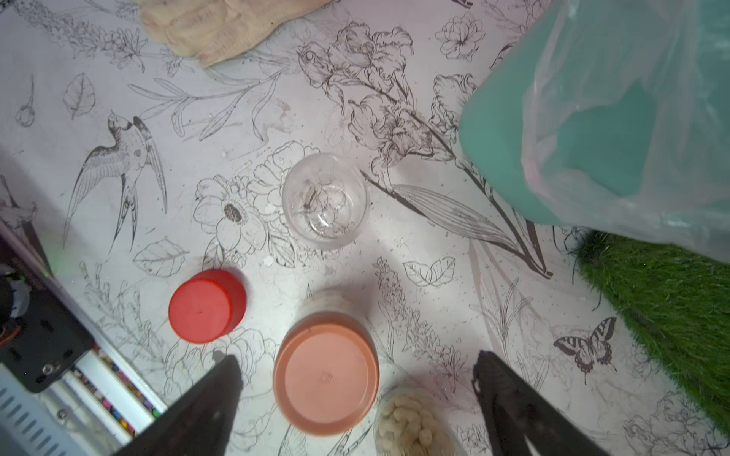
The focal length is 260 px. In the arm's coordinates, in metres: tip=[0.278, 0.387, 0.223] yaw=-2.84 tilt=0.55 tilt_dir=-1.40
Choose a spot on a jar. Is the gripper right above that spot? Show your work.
Jar: pixel (325, 366)
Where the gripper would land: (345, 283)
Error right in the picture ~ -0.018 m
Error up in the picture ~ -0.044 m
Picture right, in the arm's axes = (cos(yaw), sin(yaw)) = (cos(-2.84), sin(-2.84)) = (-0.955, -0.297)
Picture up, in the arm's axes = (-sin(yaw), cos(yaw)) = (0.297, -0.955)
Move = error right * picture right + error up * picture up = -0.018 * (-0.955, -0.297) + (-0.044) * (0.297, -0.955) = (0.004, 0.047) m
Goal = tip + move = (0.278, 0.387) + (0.004, 0.047) = (0.282, 0.434) m
Length of the move = sqrt(0.004**2 + 0.047**2) = 0.047 m
Lined up (within 0.02 m)? 0.047 >= 0.02, so no
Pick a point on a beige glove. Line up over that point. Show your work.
Beige glove: pixel (211, 30)
Where the gripper would land: (345, 283)
Error right in the picture ~ -0.159 m
Error up in the picture ~ 0.270 m
Picture right, in the arm's axes = (cos(yaw), sin(yaw)) = (cos(-2.84), sin(-2.84)) = (-0.955, -0.297)
Picture up, in the arm's axes = (-sin(yaw), cos(yaw)) = (0.297, -0.955)
Move = error right * picture right + error up * picture up = -0.159 * (-0.955, -0.297) + 0.270 * (0.297, -0.955) = (0.232, -0.211) m
Goal = tip + move = (0.278, 0.387) + (0.232, -0.211) = (0.510, 0.176) m
Length of the move = sqrt(0.232**2 + (-0.211)**2) = 0.314 m
Lined up before the move (within 0.02 m)? 0.314 >= 0.02, so no
